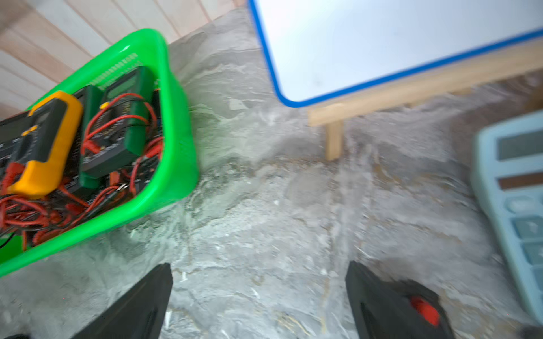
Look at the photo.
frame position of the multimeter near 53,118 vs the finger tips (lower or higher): higher
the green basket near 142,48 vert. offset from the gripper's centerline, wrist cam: up 11.0 centimetres
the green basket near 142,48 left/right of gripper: left
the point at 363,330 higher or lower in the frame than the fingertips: lower
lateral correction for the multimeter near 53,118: left
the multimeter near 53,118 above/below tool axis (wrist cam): up 2.9 centimetres
